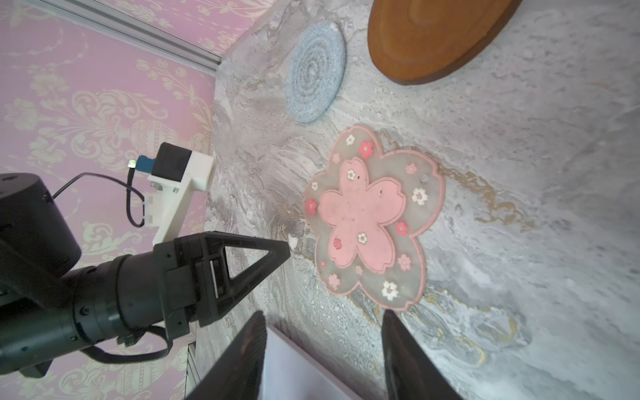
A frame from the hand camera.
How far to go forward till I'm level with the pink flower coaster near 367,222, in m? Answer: about 0.109 meters
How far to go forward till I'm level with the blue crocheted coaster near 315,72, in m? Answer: about 0.227 meters
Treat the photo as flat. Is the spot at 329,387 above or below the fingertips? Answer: below
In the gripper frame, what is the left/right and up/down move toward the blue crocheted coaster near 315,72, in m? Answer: 0.004 meters to the left, 0.088 meters up
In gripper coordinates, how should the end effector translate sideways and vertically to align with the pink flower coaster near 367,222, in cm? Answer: 4.3 centimeters to the right, 2.4 centimeters down
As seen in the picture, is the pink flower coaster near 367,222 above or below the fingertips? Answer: above
